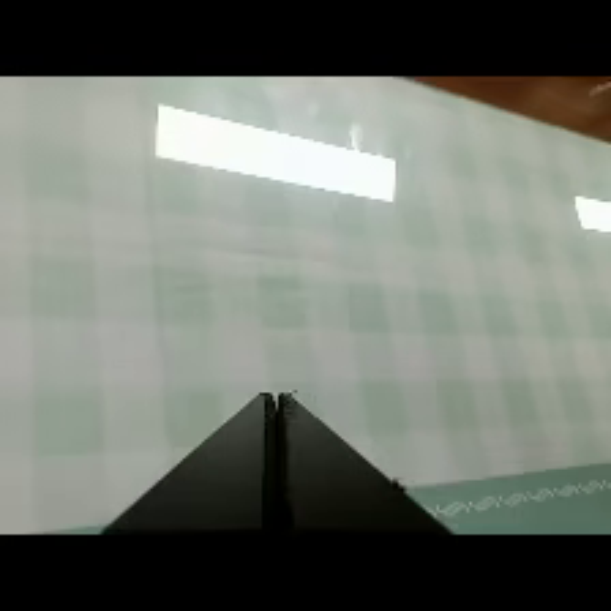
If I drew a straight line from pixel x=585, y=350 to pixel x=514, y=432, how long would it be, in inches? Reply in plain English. The vector from pixel x=585, y=350 to pixel x=514, y=432 has a length of 5.7 inches.
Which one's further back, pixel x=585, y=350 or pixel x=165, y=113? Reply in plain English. As for pixel x=585, y=350 and pixel x=165, y=113, the farther away is pixel x=585, y=350.
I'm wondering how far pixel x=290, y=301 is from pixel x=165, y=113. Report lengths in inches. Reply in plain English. The estimated distance from pixel x=290, y=301 to pixel x=165, y=113 is 6.2 inches.
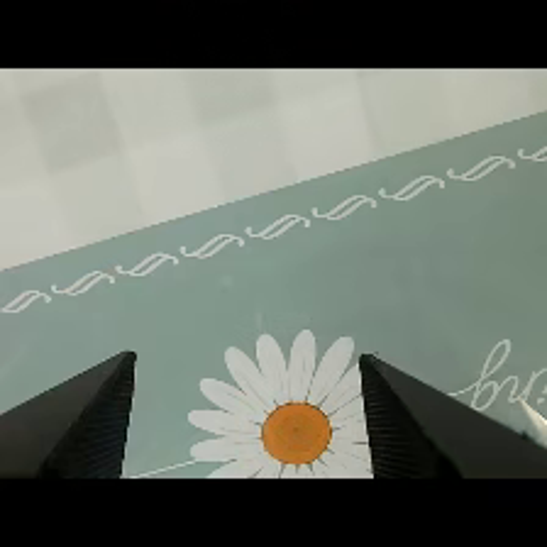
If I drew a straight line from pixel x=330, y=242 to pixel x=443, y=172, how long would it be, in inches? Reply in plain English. The vector from pixel x=330, y=242 to pixel x=443, y=172 has a length of 2.5 inches.
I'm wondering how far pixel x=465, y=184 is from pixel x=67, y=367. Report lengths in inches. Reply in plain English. The estimated distance from pixel x=465, y=184 to pixel x=67, y=367 is 8.9 inches.
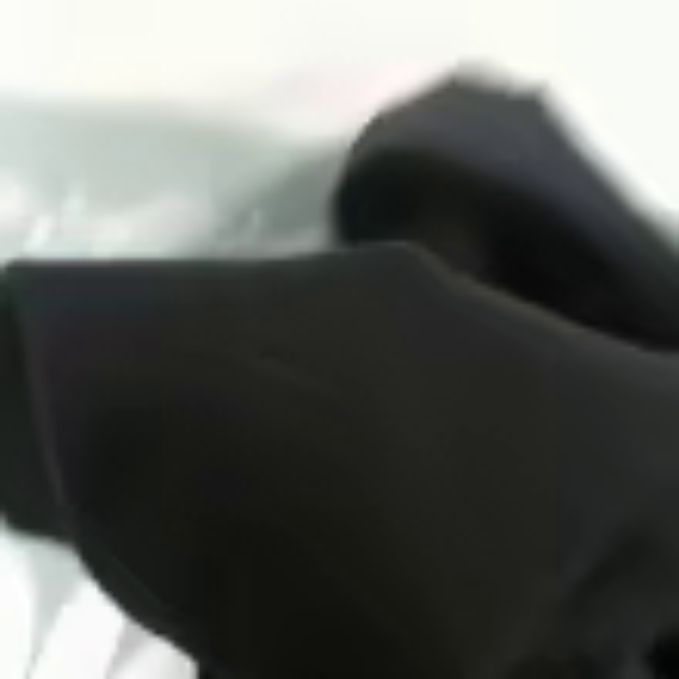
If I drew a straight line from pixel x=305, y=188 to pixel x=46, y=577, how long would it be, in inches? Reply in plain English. The vector from pixel x=305, y=188 to pixel x=46, y=577 has a length of 3.3 inches.
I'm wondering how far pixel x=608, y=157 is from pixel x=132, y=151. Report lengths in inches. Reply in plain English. The estimated distance from pixel x=608, y=157 to pixel x=132, y=151 is 4.4 inches.
